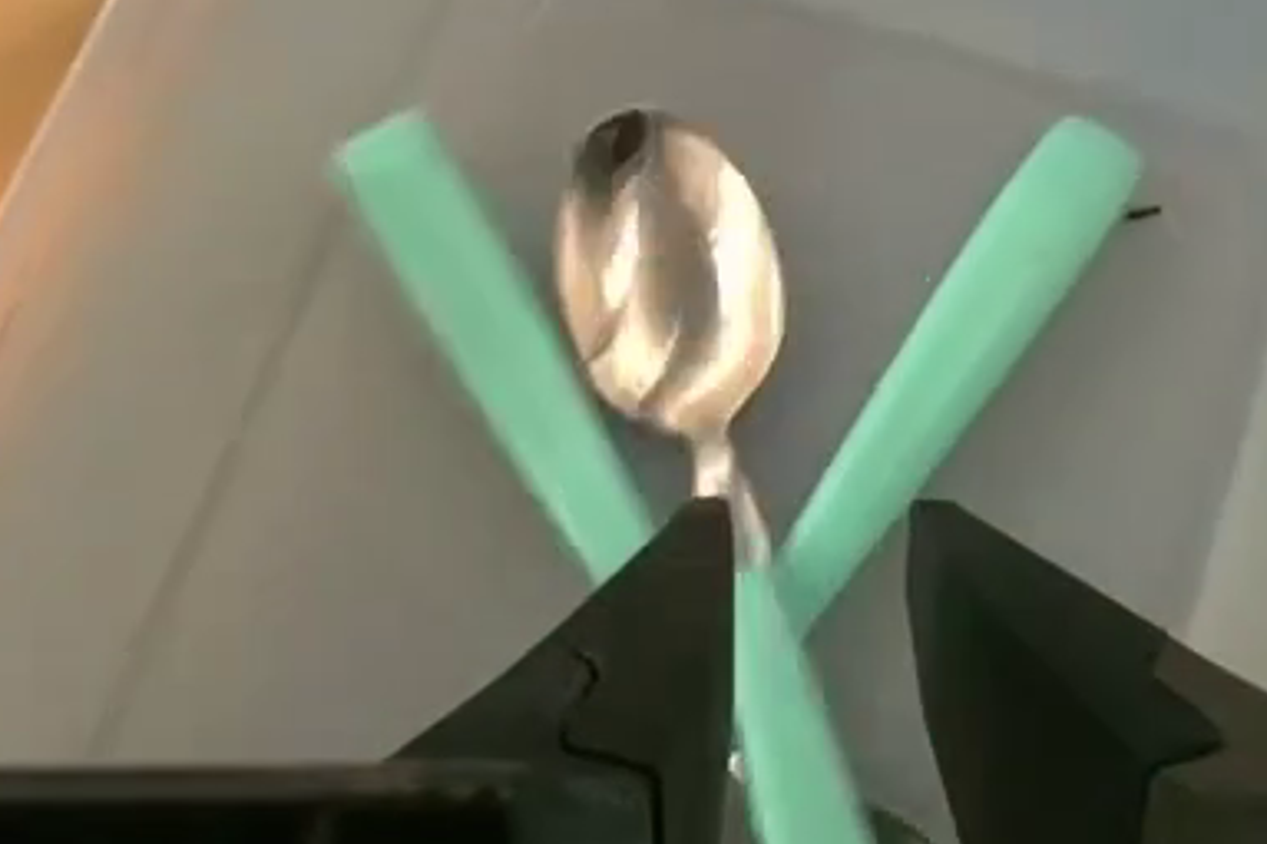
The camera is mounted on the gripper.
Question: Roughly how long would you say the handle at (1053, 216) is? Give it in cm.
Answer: roughly 9.8cm

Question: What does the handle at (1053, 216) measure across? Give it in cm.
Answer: roughly 1.6cm

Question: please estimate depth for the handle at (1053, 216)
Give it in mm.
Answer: roughly 182mm

